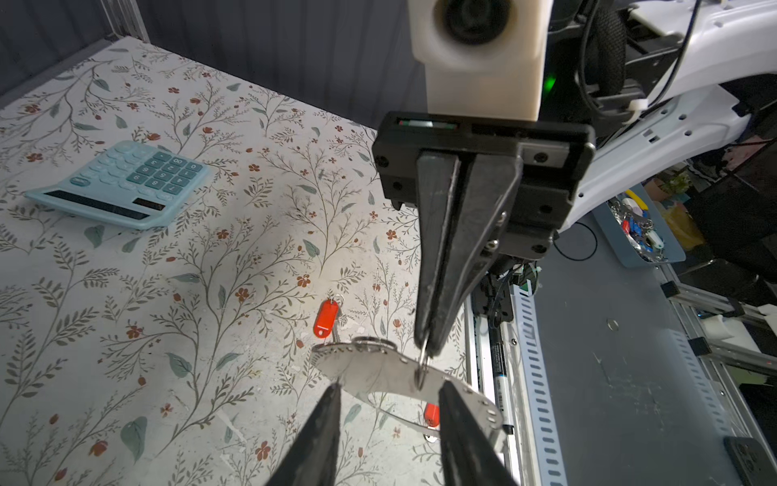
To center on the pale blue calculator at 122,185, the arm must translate left.
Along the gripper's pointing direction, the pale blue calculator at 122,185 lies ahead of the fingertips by 28.3 cm.
